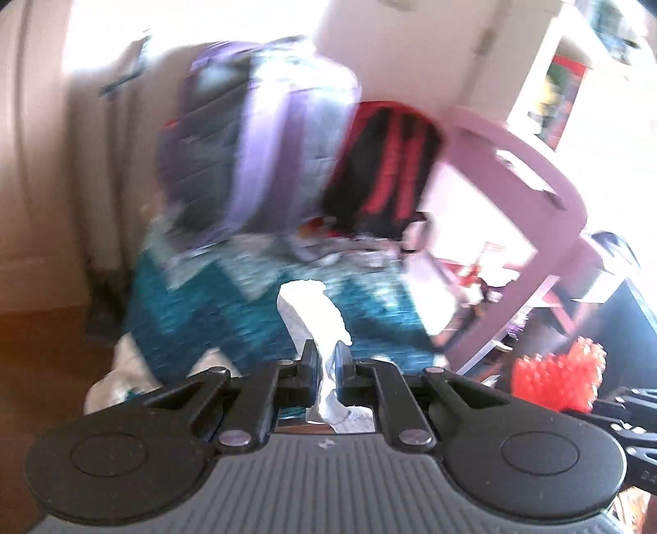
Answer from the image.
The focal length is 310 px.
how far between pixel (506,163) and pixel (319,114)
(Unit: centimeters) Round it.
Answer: Approx. 43 centimetres.
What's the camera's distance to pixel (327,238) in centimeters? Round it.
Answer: Approx. 71 centimetres.
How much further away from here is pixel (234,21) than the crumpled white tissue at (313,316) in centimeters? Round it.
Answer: Approx. 34 centimetres.
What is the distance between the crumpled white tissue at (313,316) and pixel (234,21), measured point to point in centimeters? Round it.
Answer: Approx. 67 centimetres.
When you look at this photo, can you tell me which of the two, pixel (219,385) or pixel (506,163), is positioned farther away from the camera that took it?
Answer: Pixel (506,163).
